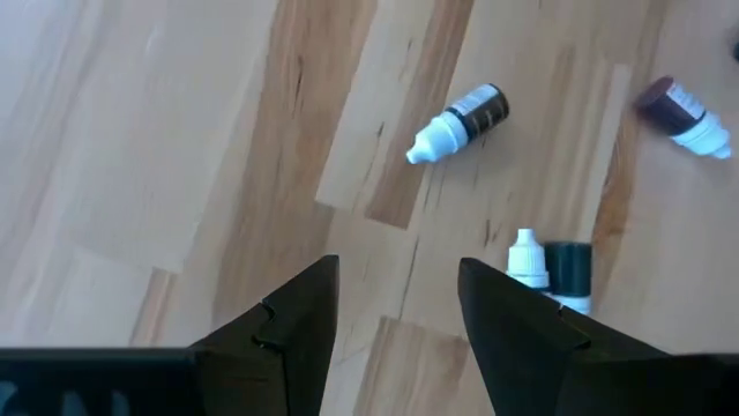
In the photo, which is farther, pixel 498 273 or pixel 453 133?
pixel 453 133

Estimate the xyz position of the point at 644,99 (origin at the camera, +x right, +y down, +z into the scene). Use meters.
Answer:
(0.133, -0.054, 0.181)

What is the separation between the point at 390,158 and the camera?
0.173 m

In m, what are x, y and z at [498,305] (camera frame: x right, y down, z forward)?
(0.028, 0.021, 0.082)

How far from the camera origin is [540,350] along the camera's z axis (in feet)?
0.221

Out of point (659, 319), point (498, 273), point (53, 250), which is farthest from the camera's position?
point (659, 319)

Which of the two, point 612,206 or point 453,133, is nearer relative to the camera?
point 453,133

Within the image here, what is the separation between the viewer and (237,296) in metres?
0.162

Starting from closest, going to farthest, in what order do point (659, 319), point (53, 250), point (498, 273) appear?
point (498, 273), point (53, 250), point (659, 319)

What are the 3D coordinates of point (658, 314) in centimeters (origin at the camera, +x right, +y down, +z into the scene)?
(14.1, 5.1, 18.1)

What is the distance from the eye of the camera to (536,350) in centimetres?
6.9

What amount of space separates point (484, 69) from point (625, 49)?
0.077 m

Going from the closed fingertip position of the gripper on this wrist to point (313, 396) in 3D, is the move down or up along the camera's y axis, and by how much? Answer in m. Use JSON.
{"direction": "down", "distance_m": 0.020}

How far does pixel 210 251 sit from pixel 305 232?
1.63 inches

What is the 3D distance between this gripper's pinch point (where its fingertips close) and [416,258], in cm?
6.2

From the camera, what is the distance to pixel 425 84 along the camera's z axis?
17.7cm

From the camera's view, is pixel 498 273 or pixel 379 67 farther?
pixel 379 67

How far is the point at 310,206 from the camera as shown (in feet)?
0.550

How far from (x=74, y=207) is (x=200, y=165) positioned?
55mm

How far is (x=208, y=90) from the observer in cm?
16.6

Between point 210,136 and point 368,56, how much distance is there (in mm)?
81

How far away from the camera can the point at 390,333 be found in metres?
0.168

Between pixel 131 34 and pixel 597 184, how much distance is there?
228 mm

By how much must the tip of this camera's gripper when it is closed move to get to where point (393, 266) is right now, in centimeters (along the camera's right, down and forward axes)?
(0.0, 0.6, 6.0)

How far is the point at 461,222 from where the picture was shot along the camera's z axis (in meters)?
0.174

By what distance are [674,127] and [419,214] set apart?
0.130 m

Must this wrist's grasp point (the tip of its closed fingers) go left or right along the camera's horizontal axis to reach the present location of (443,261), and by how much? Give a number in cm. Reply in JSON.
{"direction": "right", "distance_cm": 2.3}
